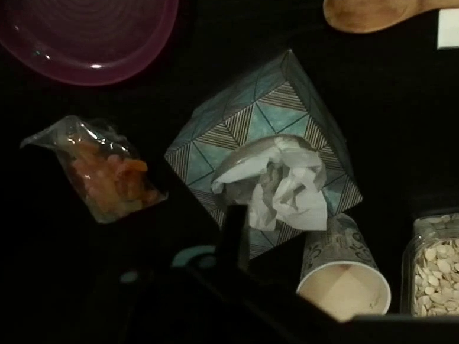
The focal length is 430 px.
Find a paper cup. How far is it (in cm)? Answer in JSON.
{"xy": [342, 282], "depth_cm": 47.6}
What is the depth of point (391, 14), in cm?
39.2
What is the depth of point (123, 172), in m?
0.45
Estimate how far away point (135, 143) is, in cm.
45.9
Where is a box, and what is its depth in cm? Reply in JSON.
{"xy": [269, 105], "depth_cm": 30.4}
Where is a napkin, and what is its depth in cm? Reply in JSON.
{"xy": [274, 180], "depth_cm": 30.8}
